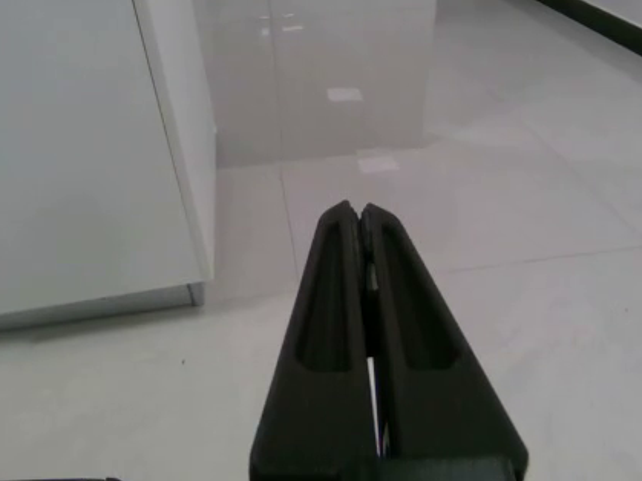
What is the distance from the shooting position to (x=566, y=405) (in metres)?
0.798

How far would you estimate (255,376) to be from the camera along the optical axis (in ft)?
2.790

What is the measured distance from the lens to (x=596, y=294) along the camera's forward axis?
96.0 centimetres

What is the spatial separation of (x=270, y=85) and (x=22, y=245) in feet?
2.386

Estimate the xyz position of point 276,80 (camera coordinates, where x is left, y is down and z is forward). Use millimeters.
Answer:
(114, -410, 1276)

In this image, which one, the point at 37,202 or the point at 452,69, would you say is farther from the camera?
the point at 452,69

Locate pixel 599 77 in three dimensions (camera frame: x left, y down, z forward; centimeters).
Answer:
(-95.2, -55.7, 168.0)

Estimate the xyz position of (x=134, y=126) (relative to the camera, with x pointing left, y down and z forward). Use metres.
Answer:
(0.256, -0.156, 0.682)

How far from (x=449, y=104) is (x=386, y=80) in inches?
13.51

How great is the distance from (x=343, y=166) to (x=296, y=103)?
0.686 ft

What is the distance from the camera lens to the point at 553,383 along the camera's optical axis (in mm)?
829

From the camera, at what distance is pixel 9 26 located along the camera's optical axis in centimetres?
58.4

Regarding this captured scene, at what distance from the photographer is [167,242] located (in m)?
0.821

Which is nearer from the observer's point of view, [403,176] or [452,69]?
[403,176]

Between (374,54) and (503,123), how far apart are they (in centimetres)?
47.2

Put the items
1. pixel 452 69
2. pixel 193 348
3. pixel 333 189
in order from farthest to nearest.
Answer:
pixel 452 69
pixel 333 189
pixel 193 348

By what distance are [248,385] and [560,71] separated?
1549 mm

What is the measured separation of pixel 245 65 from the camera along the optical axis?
123.6 centimetres

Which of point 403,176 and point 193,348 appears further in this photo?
point 403,176

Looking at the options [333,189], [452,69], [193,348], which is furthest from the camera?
[452,69]

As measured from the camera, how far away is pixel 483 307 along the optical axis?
37.34 inches

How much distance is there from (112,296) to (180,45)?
46.9 cm

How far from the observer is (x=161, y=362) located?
2.877 ft
